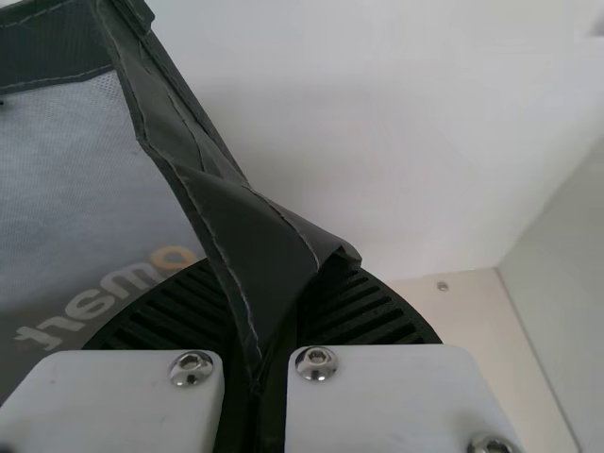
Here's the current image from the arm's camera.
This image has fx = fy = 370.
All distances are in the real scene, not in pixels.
measured distance the spot at pixel 452,163 to the spot at pixel 453,23	14.3 centimeters.
camera range to the spot at pixel 368,221	41.8 centimeters.
viewer distance to the spot at pixel 51,377	6.3 centimeters.
closer to camera (the spot at pixel 472,202 vs the spot at pixel 480,74)	The spot at pixel 480,74.
